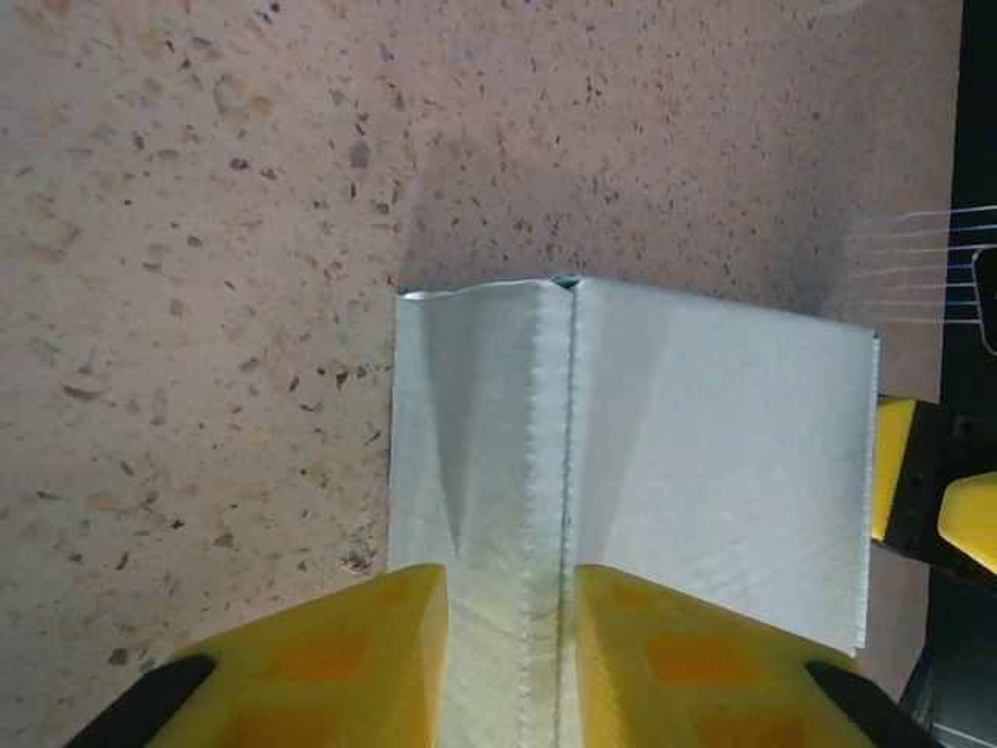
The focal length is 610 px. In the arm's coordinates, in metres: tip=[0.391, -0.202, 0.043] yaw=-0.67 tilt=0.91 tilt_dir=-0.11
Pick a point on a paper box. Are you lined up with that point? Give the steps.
Paper box: pixel (670, 437)
Going straight down, the gripper lands at: (506, 596)
Offset right in the picture ≈ 0.033 m
Offset up in the picture ≈ 0.022 m
Picture right, in the arm's axes = (cos(yaw), sin(yaw)) = (cos(-0.67), sin(-0.67)) = (0.784, -0.621)
Picture up, in the arm's axes = (-sin(yaw), cos(yaw)) = (0.621, 0.784)
Move = offset right · picture right + offset up · picture up = 0.033 · (0.784, -0.621) + 0.022 · (0.621, 0.784) = (0.040, -0.003) m
Goal = tip + move = (0.391, -0.202) + (0.040, -0.003) = (0.431, -0.205) m
Distance to move = √(0.040² + (-0.003)²) = 0.040 m
Lined up (within 0.02 m)? 0.040 ≥ 0.02, so no
